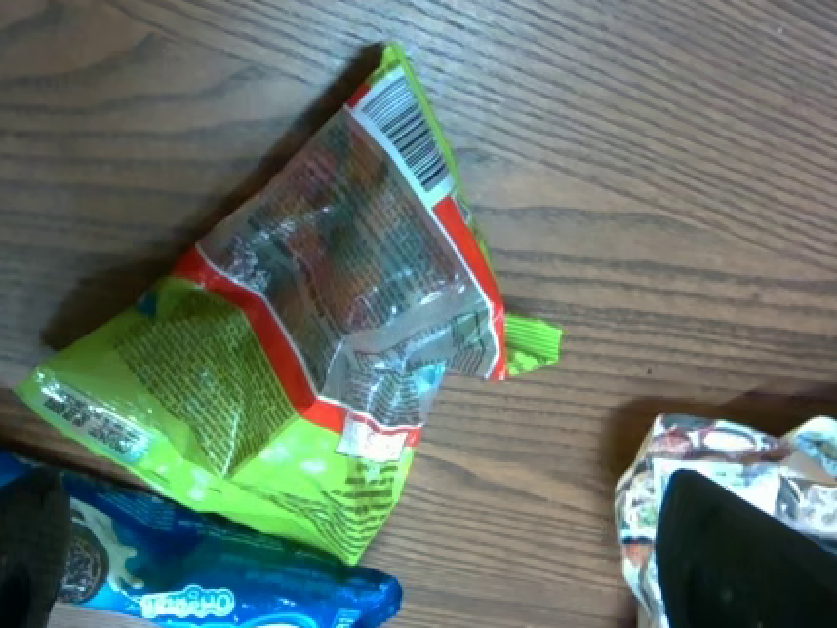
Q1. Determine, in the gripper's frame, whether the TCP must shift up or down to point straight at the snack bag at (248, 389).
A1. Down

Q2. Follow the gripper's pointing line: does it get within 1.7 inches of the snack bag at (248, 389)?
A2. No

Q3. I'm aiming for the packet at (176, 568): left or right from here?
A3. Left

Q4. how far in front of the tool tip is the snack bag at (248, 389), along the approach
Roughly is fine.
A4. 10 centimetres

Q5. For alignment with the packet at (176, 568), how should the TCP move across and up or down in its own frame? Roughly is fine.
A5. Left 6 centimetres and down 12 centimetres

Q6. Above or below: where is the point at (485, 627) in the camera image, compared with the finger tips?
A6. Below

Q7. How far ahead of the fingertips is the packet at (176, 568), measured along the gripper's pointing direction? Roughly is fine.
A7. 9 centimetres

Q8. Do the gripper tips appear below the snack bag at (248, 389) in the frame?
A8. Yes

